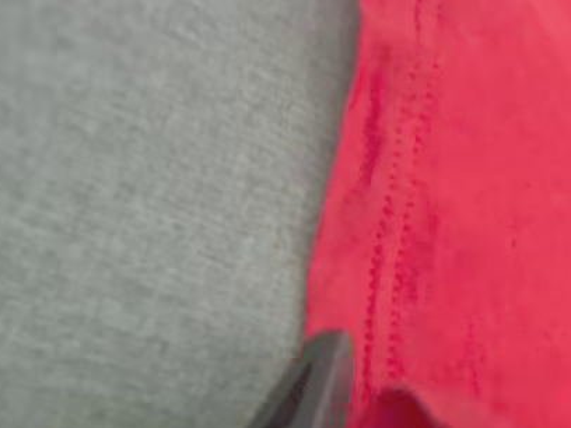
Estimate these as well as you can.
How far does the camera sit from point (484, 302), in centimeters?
13.8 centimeters
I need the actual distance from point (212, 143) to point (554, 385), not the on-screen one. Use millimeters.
85 millimeters
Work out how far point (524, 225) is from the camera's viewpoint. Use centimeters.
15.0 centimeters
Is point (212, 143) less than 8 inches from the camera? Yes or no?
Yes
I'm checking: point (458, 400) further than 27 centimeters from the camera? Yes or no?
No
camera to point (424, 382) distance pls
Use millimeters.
124 millimeters
